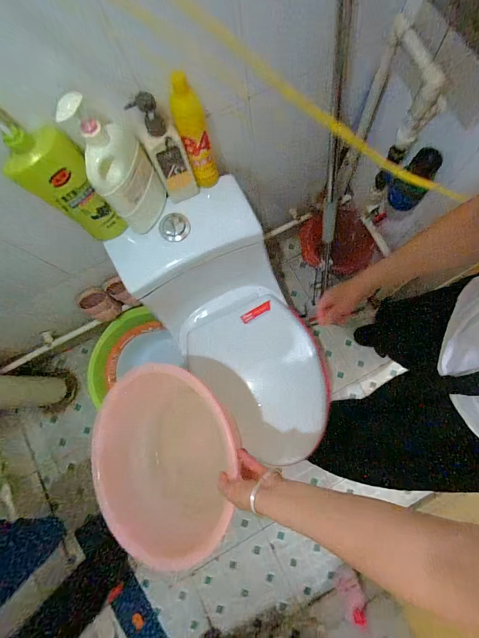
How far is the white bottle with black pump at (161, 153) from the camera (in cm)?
60.6
